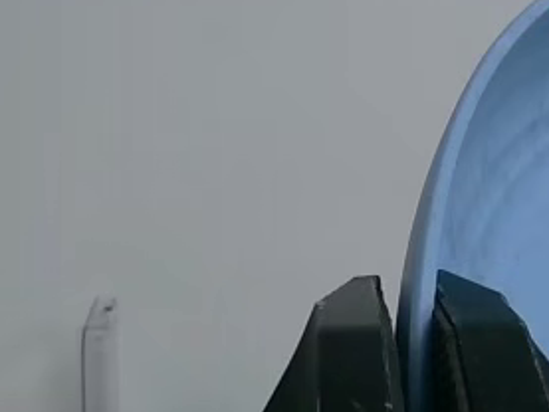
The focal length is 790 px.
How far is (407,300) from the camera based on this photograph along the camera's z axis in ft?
0.28

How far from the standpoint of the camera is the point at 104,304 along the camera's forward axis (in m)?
0.61

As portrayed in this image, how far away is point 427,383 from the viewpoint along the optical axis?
7.8cm

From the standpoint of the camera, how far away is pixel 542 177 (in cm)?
13.8

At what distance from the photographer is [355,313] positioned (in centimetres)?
7.7

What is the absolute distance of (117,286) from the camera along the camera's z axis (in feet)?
2.07
